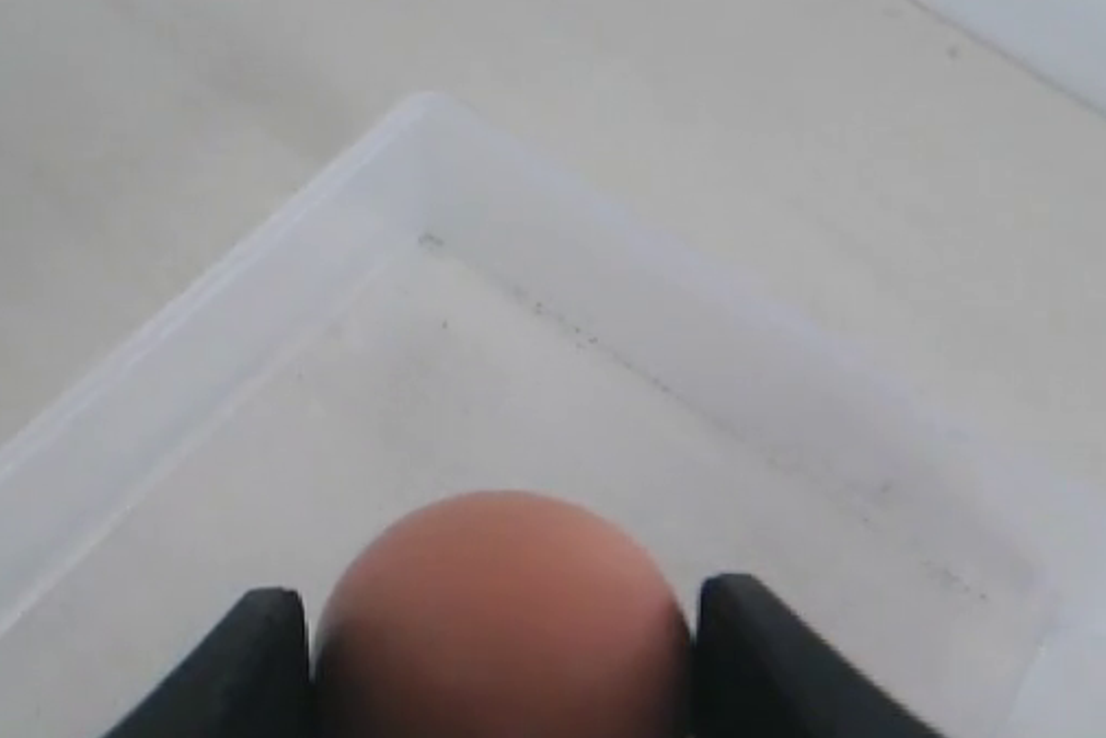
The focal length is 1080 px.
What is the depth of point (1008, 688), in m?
0.300
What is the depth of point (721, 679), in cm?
10.6
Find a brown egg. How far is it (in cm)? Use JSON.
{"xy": [500, 673], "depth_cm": 10.2}
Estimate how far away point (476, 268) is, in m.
0.350
